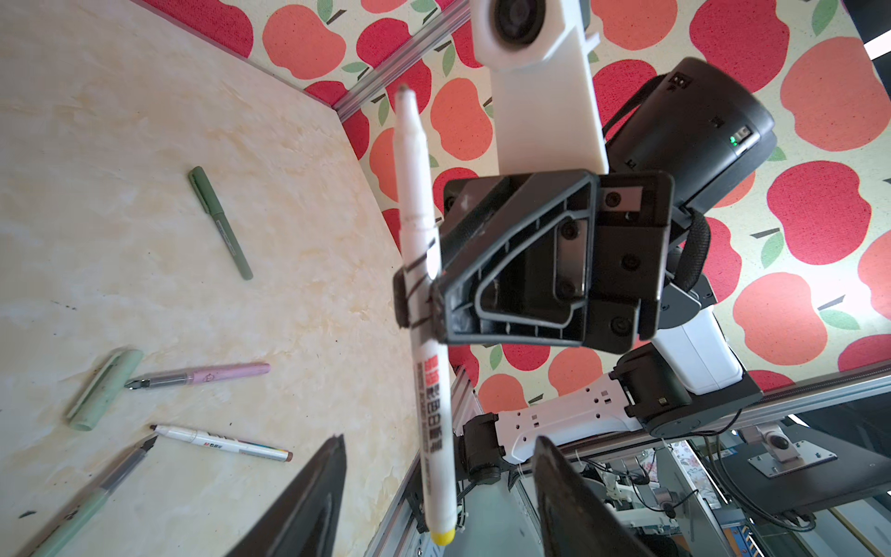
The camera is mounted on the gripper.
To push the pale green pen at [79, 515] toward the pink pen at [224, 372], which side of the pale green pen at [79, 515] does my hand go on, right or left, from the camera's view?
Left.
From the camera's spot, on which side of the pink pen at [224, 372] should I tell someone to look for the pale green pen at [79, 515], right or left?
Left.
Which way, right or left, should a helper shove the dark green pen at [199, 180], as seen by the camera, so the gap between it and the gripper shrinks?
Right.
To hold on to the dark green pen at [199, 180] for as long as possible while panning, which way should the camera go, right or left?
Left.
